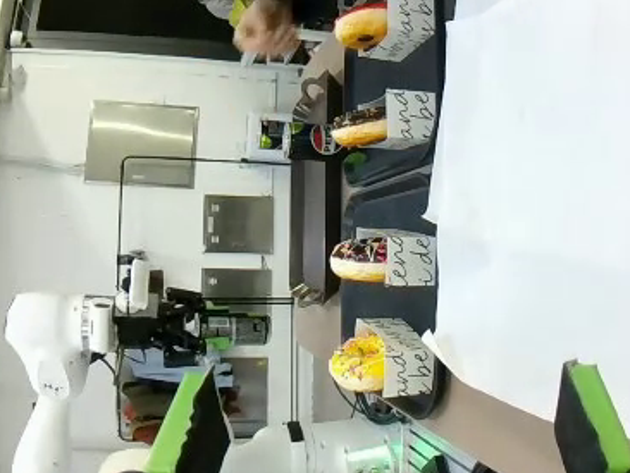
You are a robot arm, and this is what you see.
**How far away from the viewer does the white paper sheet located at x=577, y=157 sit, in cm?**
Approx. 36 centimetres

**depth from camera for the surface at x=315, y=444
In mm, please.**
Approx. 1090 millimetres

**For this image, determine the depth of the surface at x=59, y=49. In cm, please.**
Approx. 385 centimetres

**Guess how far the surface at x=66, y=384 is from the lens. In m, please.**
Approx. 0.84 metres

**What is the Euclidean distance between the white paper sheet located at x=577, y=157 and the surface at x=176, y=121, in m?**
Approx. 3.91 metres

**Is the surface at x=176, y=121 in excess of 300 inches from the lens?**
No

